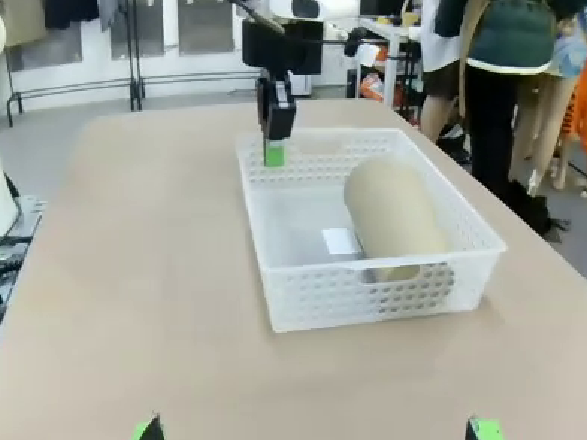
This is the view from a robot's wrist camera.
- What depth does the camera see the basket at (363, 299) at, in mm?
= 446
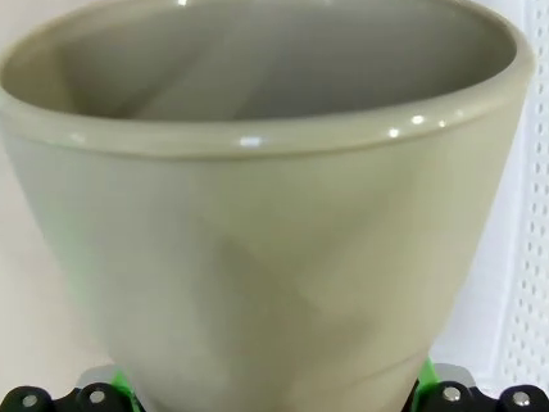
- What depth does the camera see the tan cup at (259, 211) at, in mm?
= 47
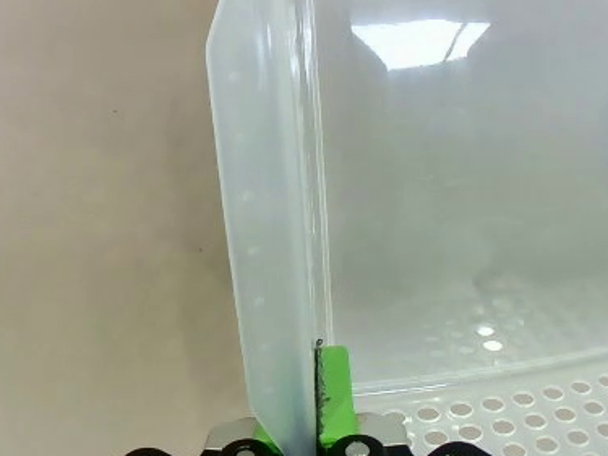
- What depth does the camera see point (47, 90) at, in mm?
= 169
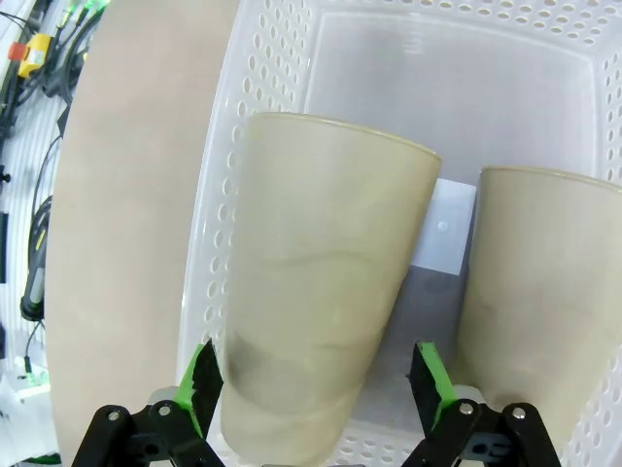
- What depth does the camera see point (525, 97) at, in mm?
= 173
